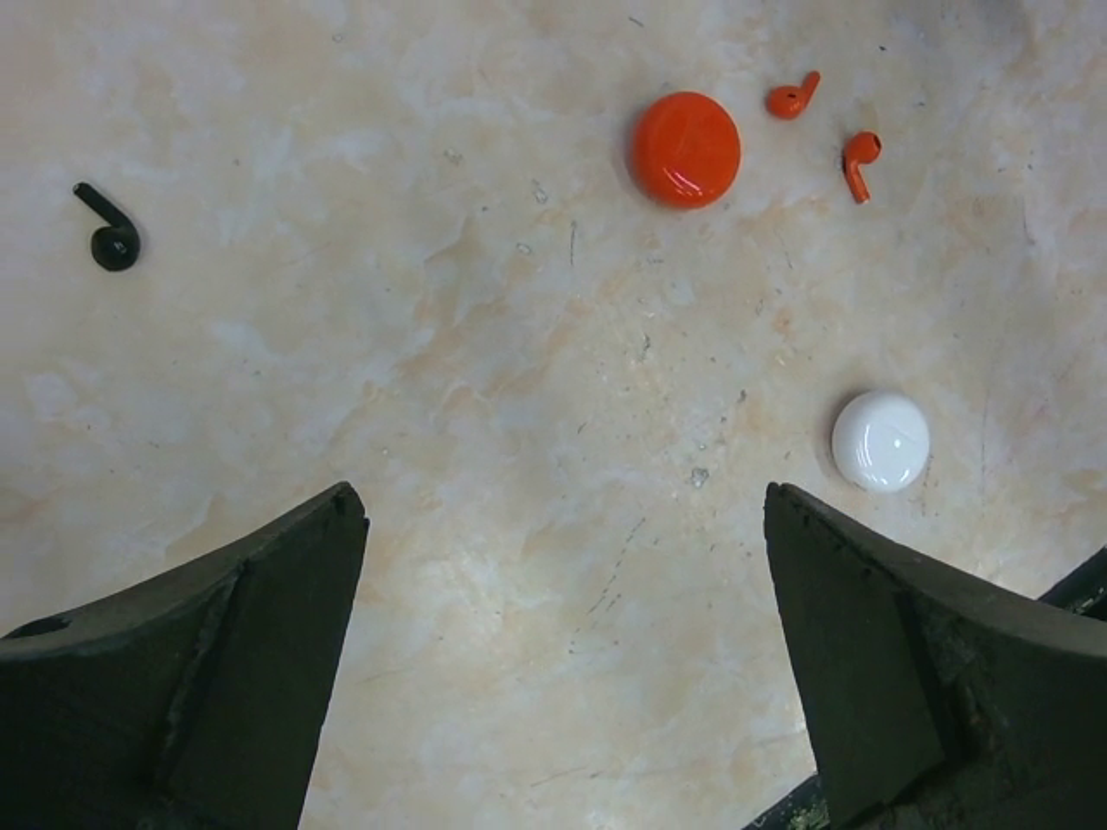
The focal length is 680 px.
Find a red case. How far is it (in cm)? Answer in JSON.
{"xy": [685, 149], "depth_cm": 28.6}
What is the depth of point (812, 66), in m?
0.323
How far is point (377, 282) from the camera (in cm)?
27.1
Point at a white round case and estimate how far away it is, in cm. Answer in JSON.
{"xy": [881, 438], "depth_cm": 31.6}
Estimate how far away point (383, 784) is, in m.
0.277
